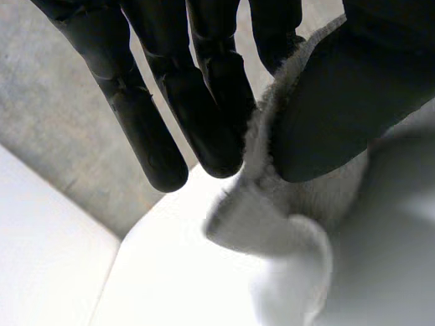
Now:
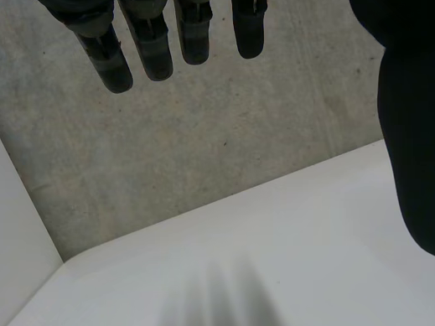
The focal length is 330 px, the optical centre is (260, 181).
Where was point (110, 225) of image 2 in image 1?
[146, 193]
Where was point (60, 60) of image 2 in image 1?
[25, 57]
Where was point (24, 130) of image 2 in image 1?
[29, 138]
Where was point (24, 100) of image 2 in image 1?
[14, 110]
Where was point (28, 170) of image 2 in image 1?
[52, 173]
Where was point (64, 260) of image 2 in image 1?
[121, 239]
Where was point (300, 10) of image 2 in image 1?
out of view
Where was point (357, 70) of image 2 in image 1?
out of view
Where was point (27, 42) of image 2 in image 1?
out of view
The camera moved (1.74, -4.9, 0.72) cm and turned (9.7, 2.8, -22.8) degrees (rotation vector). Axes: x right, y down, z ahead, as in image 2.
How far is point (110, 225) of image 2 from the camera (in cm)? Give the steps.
Match in image 1: (146, 193)
Lens distortion: small
Corrected for the turn = (146, 193) rotated by (-9.7, -2.8, 22.8) degrees = (120, 199)
Shift in y = 199 − 225 = -26 px
Pixels from centre = 199 − 181 = 18 px
Depth = (focal length × move down − pixels from centre × move ahead) / shift = (330 × (-4.9) − 18 × 0.72) / (-26) = (-1617 − 12.96) / (-26) = -1629.96 / (-26) = 62.7 cm
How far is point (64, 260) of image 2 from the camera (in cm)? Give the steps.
Match in image 1: (121, 239)
Lens distortion: small
Corrected for the turn = (121, 239) rotated by (-9.7, -2.8, 22.8) degrees = (74, 233)
Shift in y = 233 − 260 = -27 px
Pixels from centre = 233 − 181 = 52 px
Depth = (focal length × move down − pixels from centre × move ahead) / shift = (330 × (-4.9) − 52 × 0.72) / (-27) = (-1617 − 37.44) / (-27) = -1654.44 / (-27) = 61.3 cm
